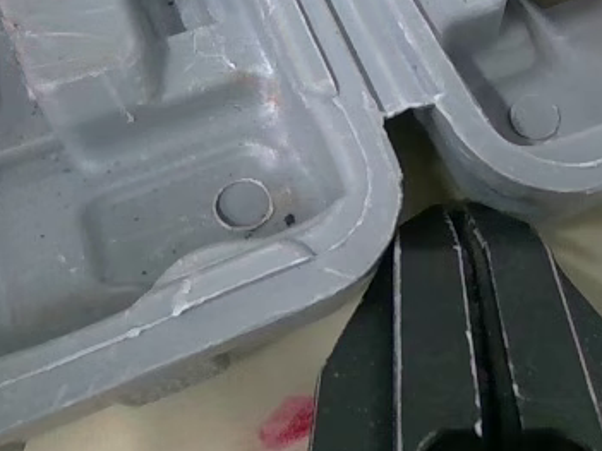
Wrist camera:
Next, the distance between the point at (127, 148) and the point at (554, 167). In m, please. Reply in plain English. -> Estimated: 0.061 m.
Tell me the distance from the viewpoint to the point at (559, 206). In m, please. Reply in plain English. -> Estimated at 0.087 m.
Can you tell how far the point at (546, 228) is from the camera? In m, please. Reply in plain English. -> Estimated at 0.098 m.
Check whether the distance from the camera to the point at (127, 148) is below 0.042 m. Write 1 for yes and 0 for no. -> 0
Let me know the depth of the point at (139, 354). In m, please. Reply in plain English. -> I'd say 0.075 m.
How far from the camera would you say the point at (554, 167) is? In m, please. Reply in plain English. -> Its depth is about 0.083 m.
What is the distance between the point at (139, 354) and the point at (590, 95), measured point to point? In m, please. Reply in plain English. -> Roughly 0.079 m.
Quick one: the point at (590, 95) or the point at (266, 271), which is farther out from the camera? Reply in plain English. -> The point at (590, 95) is further.
